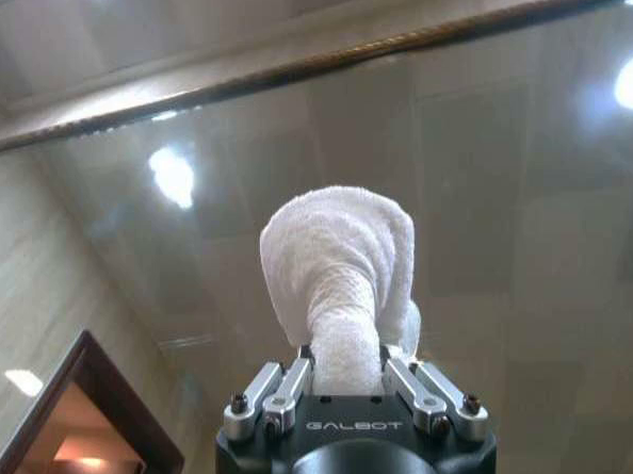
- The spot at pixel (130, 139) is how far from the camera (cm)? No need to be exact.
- 115 centimetres.
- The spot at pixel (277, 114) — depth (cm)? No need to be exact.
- 103 centimetres.
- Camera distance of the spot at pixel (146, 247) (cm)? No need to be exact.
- 138 centimetres.
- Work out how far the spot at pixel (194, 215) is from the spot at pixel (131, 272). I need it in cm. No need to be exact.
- 42 centimetres.
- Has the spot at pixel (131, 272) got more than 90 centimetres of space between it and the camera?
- Yes.
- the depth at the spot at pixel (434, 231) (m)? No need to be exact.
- 1.14 metres.
